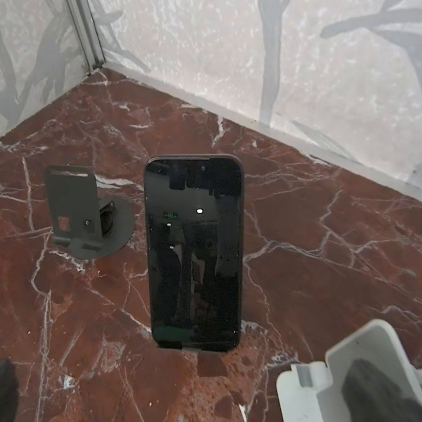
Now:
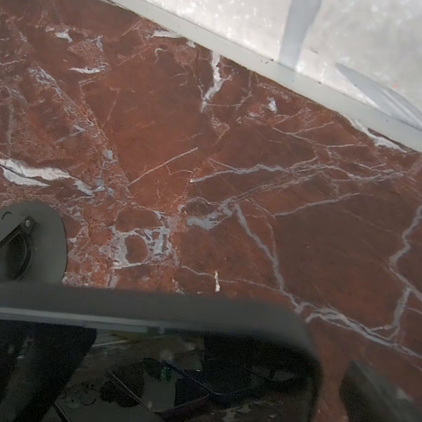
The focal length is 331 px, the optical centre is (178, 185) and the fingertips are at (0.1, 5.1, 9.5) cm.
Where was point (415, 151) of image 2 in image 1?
[336, 166]
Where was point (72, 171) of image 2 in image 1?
[134, 180]
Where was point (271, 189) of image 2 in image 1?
[253, 186]
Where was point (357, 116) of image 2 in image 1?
[304, 149]
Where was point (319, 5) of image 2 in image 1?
[278, 89]
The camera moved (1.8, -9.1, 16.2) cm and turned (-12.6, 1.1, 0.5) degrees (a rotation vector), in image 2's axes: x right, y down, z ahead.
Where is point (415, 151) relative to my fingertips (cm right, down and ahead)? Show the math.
In image 1: (336, 166)
Lens distortion: small
With the camera's turn undone = (336, 166) rotated by (12.6, -1.1, -0.5) degrees = (334, 90)
Shift in x = 334 - 415 = -81 px
Pixels from centre = 334 - 178 = 156 px
Depth = (focal length * move right - pixels from centre * move ahead) / shift = (331 * 1.8 - 156 * 16.2) / (-81) = (595.8 - 2527.2) / (-81) = -1931.4 / (-81) = 23.8 cm
Right of the camera ≈ 17.1 cm
Down from the camera ≈ -2.3 cm
From the fingertips = (right, down, depth) - fingertips = (17.1, -2.3, 23.8) - (0.1, 5.1, 9.5) = (17.0, -7.4, 14.3) cm
Between the fingers? no
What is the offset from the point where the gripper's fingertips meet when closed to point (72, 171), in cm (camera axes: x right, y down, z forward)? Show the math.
In image 1: (134, 180)
Lens distortion: small
With the camera's turn undone = (134, 180) rotated by (12.6, -1.1, -0.5) degrees = (126, 106)
Shift in y = 106 - 171 = -65 px
Pixels from centre = 106 - 185 = -79 px
Depth = (focal length * move down - pixels from centre * move ahead) / shift = (331 * (-9.1) - (-79) * 16.2) / (-65) = (-3012.1 - (-1279.8)) / (-65) = -1732.3 / (-65) = 26.7 cm
Right of the camera = (x - centre x) * depth / focal length = (72 - 178) * 26.7 / 331 = -8.6 cm
Down from the camera = (y - centre y) * depth / focal length = (171 - 185) * 26.7 / 331 = -1.1 cm
From the fingertips = (right, down, depth) - fingertips = (-8.6, -1.1, 26.7) - (0.1, 5.1, 9.5) = (-8.7, -6.2, 17.2) cm
Between the fingers? no
